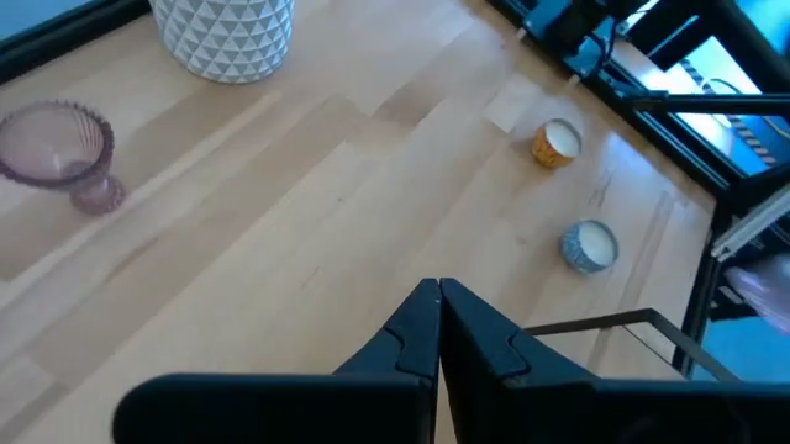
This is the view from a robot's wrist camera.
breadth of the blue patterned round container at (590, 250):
60 millimetres
